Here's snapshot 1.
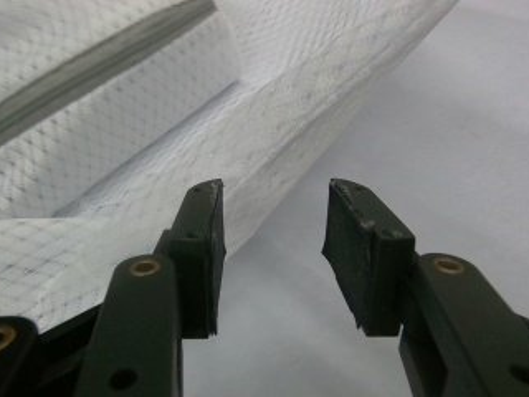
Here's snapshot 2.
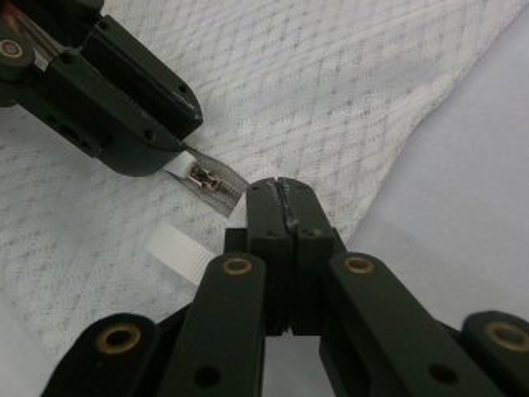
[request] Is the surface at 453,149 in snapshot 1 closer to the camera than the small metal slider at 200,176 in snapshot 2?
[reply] No
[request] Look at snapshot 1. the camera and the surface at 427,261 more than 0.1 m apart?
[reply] No
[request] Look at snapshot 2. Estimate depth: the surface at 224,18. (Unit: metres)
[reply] 0.154 m
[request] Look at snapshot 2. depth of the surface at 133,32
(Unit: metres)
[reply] 0.160 m
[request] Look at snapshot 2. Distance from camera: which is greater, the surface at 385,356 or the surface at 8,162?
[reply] The surface at 8,162
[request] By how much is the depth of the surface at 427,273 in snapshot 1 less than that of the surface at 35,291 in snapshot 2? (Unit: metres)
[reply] 0.053 m
